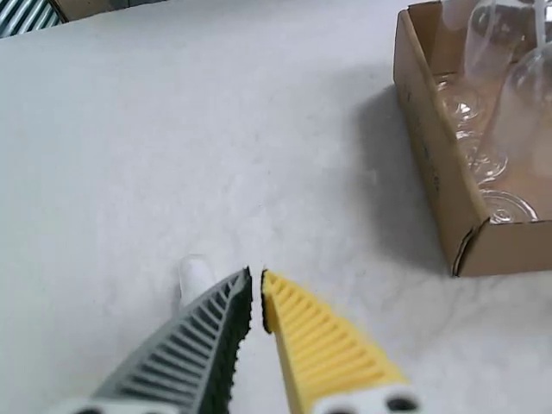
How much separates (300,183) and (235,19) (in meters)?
0.20

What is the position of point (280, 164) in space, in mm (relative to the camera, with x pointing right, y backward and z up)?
(2, -236, 26)

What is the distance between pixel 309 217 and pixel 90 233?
127 mm

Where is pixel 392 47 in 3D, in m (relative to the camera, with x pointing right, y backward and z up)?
(0.086, -0.289, 0.118)

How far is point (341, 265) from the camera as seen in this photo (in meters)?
0.19

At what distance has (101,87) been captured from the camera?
31.2cm

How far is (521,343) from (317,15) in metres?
0.28

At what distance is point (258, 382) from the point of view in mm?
166

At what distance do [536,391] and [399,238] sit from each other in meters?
0.08

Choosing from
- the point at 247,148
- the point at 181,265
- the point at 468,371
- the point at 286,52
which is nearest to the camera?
the point at 468,371

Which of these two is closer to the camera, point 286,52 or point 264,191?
point 264,191

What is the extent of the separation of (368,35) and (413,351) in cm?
23.8

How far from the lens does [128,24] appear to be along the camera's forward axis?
0.37 metres

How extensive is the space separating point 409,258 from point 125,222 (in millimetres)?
158

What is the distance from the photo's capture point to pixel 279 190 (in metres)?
0.23

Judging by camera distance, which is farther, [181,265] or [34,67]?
[34,67]

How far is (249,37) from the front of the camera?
32.5 centimetres

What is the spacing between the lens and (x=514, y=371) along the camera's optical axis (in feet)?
0.50

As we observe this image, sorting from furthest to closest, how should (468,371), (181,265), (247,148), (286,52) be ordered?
(286,52), (247,148), (181,265), (468,371)

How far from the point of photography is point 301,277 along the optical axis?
7.51 inches

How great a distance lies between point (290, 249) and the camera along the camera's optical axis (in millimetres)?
201

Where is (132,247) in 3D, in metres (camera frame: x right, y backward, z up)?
(-0.080, -0.216, -0.023)

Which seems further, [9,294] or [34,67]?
[34,67]
